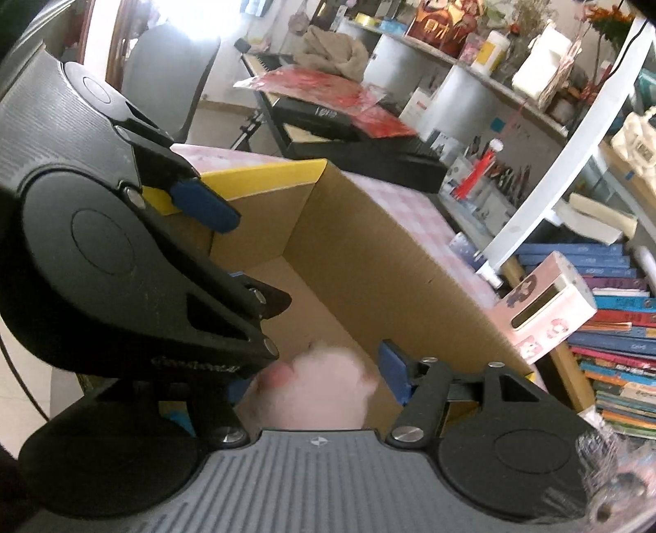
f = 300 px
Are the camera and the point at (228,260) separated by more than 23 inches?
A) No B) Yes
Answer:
A
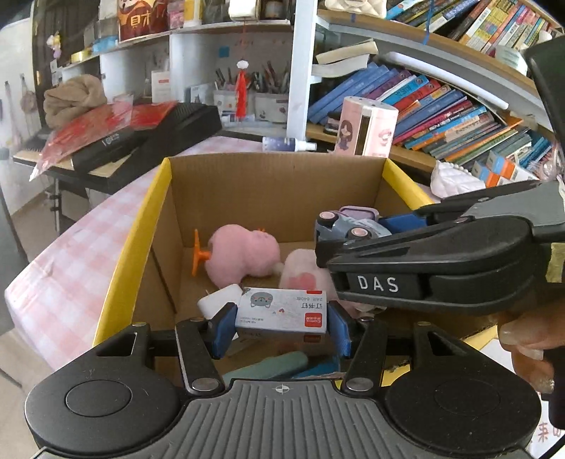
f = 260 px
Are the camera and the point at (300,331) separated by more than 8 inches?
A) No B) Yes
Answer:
A
